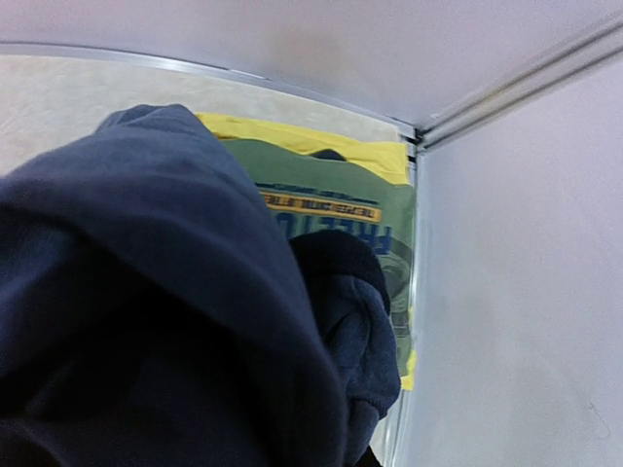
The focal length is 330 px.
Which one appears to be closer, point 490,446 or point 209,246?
point 209,246

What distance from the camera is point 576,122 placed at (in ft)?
0.82

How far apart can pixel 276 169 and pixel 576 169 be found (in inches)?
11.22

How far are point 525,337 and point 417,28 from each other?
325 mm

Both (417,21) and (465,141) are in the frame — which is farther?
(465,141)

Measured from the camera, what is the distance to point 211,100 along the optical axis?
0.33 metres

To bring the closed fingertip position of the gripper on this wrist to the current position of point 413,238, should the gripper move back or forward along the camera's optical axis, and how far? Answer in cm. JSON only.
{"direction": "forward", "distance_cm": 22.4}

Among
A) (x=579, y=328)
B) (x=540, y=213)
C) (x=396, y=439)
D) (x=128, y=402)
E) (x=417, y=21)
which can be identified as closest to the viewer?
(x=128, y=402)

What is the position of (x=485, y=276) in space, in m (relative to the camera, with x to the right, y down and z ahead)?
(0.199, 0.052, 0.348)

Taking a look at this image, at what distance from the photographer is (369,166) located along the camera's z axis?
0.33 meters

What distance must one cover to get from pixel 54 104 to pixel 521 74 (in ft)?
1.69

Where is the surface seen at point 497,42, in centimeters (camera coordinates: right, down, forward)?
(18.7, -19.2, 26.2)

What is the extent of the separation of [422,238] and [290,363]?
43.1 cm

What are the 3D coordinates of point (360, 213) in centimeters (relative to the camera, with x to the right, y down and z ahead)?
(4.1, -1.6, 28.8)

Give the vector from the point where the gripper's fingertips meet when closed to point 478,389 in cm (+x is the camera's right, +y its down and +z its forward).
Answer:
(18.5, 12.5, 22.1)

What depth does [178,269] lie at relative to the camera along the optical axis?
0.07 metres

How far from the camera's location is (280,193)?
0.825 ft

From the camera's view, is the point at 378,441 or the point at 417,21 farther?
the point at 417,21

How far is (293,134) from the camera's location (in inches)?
14.11

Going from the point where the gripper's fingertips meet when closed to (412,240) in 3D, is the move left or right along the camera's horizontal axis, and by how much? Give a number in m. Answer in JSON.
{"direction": "right", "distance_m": 0.096}

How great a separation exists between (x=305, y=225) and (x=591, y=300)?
265 mm

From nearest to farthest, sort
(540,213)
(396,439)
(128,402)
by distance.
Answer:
(128,402), (540,213), (396,439)

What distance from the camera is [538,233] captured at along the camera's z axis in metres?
0.29

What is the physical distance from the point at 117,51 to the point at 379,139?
34.1 centimetres

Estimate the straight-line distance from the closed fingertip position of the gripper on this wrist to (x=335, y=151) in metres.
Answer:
0.27

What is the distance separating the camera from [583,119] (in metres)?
0.24

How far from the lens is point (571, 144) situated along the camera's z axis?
0.26 metres
